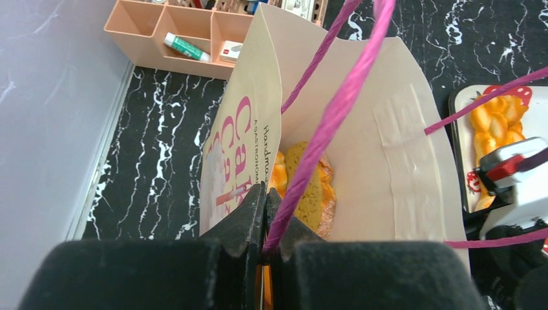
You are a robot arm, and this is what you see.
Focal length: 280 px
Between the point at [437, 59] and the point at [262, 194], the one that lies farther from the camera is the point at [437, 59].
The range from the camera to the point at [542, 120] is 0.418 metres.
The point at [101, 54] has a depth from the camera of 0.481 metres.
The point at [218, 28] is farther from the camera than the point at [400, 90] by 0.205 metres.
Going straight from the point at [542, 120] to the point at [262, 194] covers 0.514 metres.
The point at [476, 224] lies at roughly 0.238 metres from the camera.
